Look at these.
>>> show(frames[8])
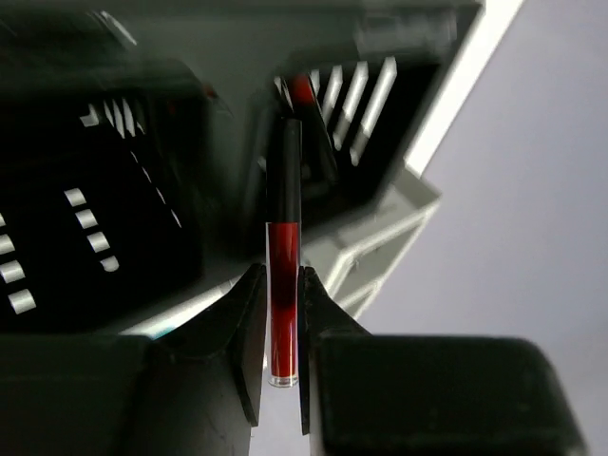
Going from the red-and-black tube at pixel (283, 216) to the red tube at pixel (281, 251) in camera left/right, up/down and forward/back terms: 0.001 meters to the left, 0.012 meters down and 0.003 meters forward.
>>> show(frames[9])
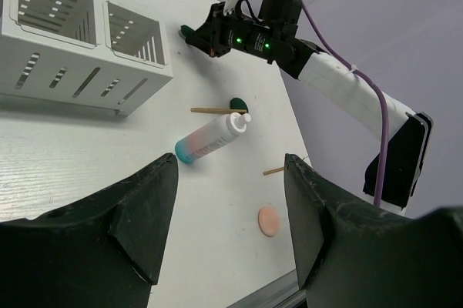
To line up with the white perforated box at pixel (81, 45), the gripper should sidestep left.
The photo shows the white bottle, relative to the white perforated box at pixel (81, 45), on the right.
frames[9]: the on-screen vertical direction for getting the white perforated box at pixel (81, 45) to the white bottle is down
